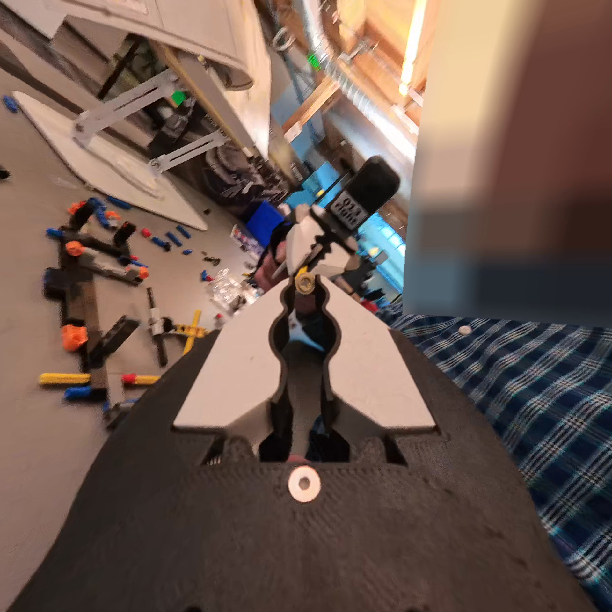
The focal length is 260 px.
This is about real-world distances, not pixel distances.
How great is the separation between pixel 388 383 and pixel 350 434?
1.8 centimetres

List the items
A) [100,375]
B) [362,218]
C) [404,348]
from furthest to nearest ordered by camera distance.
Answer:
[362,218], [100,375], [404,348]

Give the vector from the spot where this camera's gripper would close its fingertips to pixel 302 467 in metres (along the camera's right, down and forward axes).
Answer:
(-0.001, 0.048, -0.100)

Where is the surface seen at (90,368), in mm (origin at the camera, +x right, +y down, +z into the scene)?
(-117, 34, 139)

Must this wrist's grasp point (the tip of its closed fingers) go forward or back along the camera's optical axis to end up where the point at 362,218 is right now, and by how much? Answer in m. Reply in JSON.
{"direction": "forward", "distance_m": 0.151}

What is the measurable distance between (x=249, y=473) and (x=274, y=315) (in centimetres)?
5.9

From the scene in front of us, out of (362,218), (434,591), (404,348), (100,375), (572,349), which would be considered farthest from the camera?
(362,218)

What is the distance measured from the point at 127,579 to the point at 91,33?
7.15 m

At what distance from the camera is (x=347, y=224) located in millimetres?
317

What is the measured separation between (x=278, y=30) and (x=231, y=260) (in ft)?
19.69

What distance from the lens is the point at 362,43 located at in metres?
3.47

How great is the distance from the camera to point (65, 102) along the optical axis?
394 mm

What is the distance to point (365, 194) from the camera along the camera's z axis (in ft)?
0.93

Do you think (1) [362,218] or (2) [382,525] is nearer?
(2) [382,525]

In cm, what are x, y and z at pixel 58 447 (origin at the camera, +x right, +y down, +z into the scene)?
(-10.9, 6.2, 11.3)

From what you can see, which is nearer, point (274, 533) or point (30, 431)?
point (274, 533)

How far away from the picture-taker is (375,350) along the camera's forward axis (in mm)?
85

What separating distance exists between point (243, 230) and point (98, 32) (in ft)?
21.59

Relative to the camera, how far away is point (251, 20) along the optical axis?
0.42 metres

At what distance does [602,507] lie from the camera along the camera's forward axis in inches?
5.40

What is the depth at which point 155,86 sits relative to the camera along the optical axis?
295 millimetres

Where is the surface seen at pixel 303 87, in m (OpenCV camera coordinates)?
(-0.045, -4.077, 4.791)

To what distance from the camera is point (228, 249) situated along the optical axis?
1.654ft

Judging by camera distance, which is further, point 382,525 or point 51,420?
point 51,420

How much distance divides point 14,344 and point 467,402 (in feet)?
0.64

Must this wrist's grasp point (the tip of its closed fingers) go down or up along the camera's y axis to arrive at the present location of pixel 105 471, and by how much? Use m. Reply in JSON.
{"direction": "down", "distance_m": 0.051}

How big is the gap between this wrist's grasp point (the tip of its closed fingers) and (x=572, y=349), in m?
0.20
